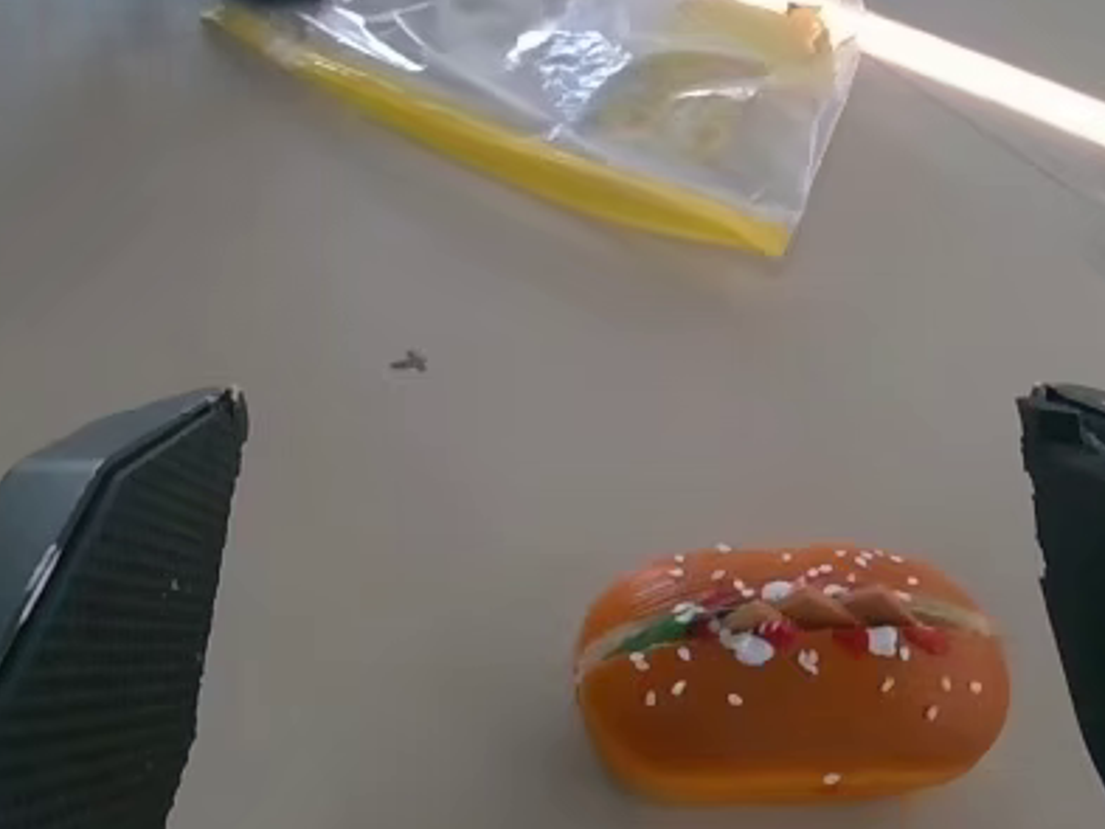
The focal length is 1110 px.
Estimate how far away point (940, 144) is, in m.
0.362
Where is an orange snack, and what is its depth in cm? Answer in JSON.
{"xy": [811, 673], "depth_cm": 18.8}
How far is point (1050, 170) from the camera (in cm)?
35.7
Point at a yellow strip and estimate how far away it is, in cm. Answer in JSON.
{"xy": [586, 186], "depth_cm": 33.4}
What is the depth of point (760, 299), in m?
0.308
